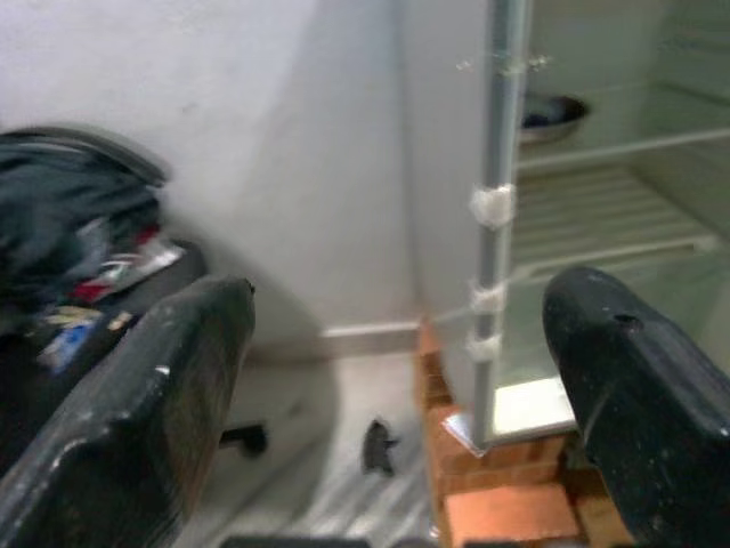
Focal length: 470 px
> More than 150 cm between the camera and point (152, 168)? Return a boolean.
False
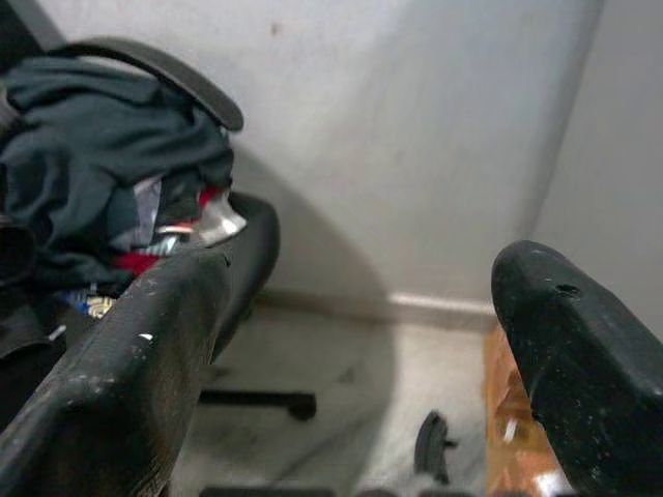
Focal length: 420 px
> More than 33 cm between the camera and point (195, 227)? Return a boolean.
True
